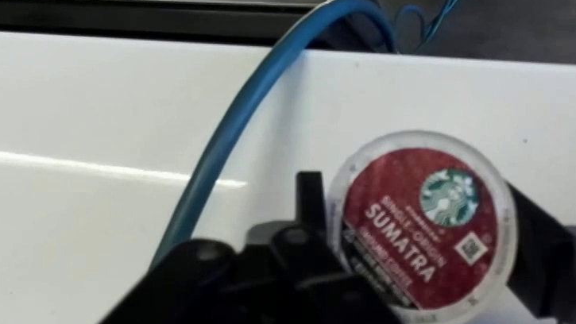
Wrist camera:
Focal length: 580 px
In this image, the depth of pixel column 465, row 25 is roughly 105.7 cm.
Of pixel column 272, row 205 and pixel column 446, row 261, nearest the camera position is pixel column 446, row 261.
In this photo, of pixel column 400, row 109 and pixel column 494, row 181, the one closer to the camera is pixel column 494, row 181.
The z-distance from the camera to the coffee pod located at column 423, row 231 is 14.2 cm.
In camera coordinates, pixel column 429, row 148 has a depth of 14.6 cm.
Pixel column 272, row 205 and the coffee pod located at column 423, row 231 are 9.5 cm apart.
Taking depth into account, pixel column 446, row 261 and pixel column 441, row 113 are 8.4 cm apart.
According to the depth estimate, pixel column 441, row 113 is 21.1 cm from the camera.
